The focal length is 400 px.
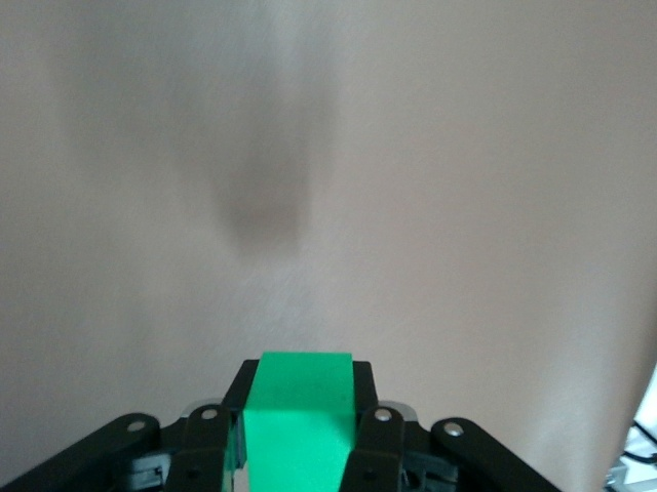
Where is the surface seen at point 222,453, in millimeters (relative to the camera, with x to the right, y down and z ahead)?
(-26, 48, 93)

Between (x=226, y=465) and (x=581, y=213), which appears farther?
(x=581, y=213)

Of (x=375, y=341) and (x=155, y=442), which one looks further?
(x=375, y=341)

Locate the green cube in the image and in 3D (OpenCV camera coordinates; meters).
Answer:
(298, 418), at (-0.010, 0.052, 0.122)

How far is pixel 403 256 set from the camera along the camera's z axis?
257 millimetres

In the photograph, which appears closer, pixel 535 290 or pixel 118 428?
pixel 118 428

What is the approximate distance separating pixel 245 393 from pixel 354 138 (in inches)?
6.04

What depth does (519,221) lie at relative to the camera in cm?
26.5

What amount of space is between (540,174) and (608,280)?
10.5 centimetres

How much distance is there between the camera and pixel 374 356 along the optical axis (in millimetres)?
274

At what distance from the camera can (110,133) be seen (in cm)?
20.7

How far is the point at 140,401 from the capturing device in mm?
247

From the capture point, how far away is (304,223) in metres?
0.237

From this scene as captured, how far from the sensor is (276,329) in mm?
252

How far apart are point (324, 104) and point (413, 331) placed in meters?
0.160

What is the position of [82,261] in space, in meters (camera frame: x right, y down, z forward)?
(-0.140, 0.006, 0.222)

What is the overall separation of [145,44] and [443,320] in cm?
24.3

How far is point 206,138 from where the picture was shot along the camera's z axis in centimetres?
21.4
